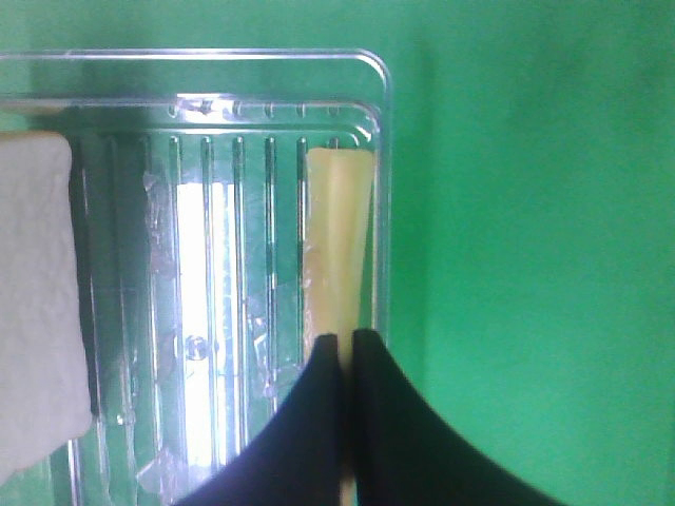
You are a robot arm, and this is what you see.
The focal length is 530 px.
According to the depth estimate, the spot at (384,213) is 187 millimeters from the camera.
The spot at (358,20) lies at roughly 178 millimeters from the camera.
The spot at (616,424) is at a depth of 196 millimeters.
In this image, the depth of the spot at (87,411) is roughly 190 millimeters.
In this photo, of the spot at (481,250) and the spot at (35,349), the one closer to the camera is the spot at (35,349).
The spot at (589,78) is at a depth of 177 millimeters.
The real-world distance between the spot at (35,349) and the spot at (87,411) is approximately 38 millimeters.
